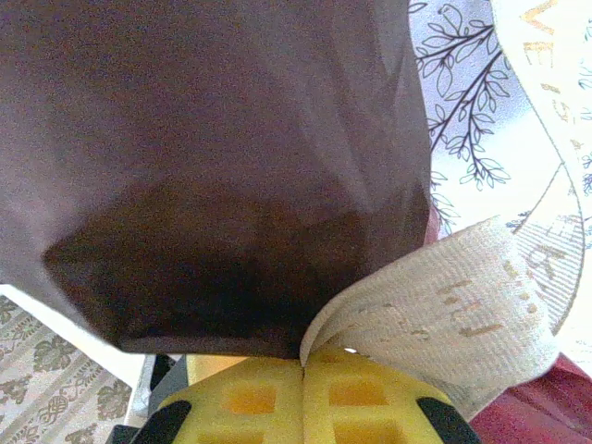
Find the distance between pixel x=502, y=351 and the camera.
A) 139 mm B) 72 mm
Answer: B
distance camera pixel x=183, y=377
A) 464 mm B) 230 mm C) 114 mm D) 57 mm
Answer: C
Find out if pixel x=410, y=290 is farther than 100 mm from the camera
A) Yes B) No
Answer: B
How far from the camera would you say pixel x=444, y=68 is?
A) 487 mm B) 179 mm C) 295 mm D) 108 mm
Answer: D
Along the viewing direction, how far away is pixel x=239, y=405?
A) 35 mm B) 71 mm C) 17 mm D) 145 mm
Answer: B
